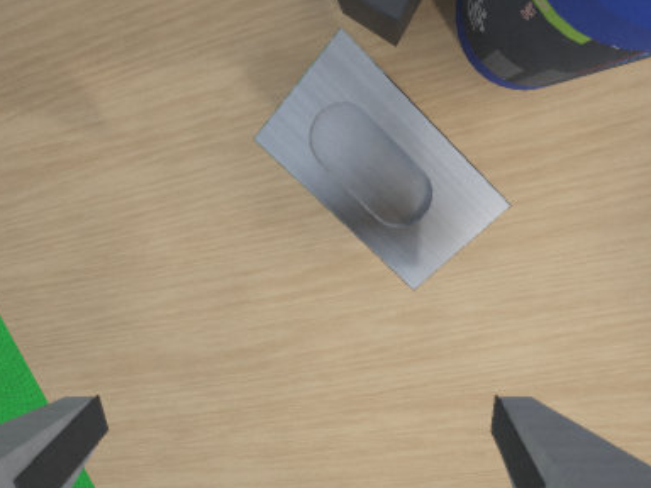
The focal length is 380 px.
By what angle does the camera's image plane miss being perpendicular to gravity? 19 deg
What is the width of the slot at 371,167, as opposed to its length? 1.9 cm
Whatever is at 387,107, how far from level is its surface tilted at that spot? 0 deg
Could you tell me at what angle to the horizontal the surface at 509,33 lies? 90 deg
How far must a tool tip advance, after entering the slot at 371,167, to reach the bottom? 0.3 cm
